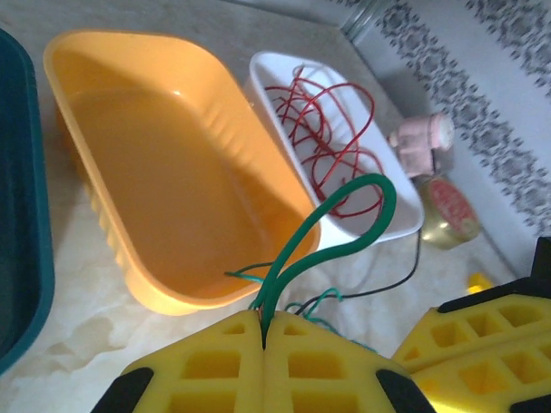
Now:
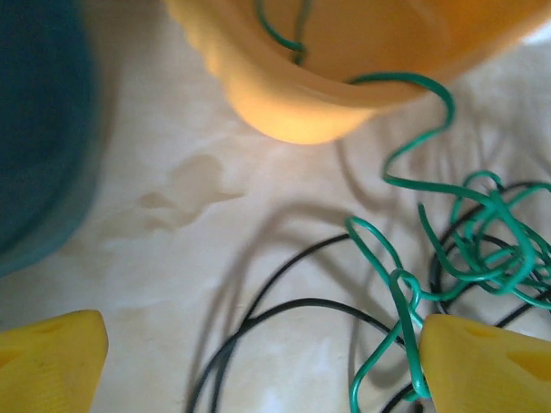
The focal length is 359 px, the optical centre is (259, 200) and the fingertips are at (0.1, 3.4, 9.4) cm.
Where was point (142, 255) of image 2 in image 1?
[40, 391]
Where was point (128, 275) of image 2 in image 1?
[27, 407]
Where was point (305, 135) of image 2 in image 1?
[171, 311]
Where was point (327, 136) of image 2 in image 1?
[185, 312]
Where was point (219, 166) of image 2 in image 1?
[110, 326]
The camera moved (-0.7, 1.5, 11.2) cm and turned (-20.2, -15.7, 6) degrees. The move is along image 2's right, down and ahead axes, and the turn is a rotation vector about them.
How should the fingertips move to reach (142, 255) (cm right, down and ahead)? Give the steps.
Match in image 1: (40, 391)
Lens distortion: too large to triangulate
Depth ≈ 14.7 cm
Right of the camera = (x − centre x) × depth ÷ focal length = (142 − 259) × 14.7 ÷ 359 = -4.8 cm
Down from the camera = (y − centre y) × depth ÷ focal length = (255 − 200) × 14.7 ÷ 359 = 2.3 cm
From the fingertips = (right, down, depth) − fingertips = (-4.8, 2.3, 14.7) − (0.1, 3.4, 9.4) = (-4.9, -1.1, 5.3) cm
Between the fingers? no
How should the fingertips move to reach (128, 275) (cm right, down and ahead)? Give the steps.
Match in image 1: (27, 407)
Lens distortion: too large to triangulate
Depth ≈ 14.4 cm
Right of the camera = (x − centre x) × depth ÷ focal length = (128 − 259) × 14.4 ÷ 359 = -5.3 cm
Down from the camera = (y − centre y) × depth ÷ focal length = (275 − 200) × 14.4 ÷ 359 = 3.0 cm
From the fingertips = (right, down, depth) − fingertips = (-5.3, 3.0, 14.4) − (0.1, 3.4, 9.4) = (-5.4, -0.4, 5.0) cm
Between the fingers? no
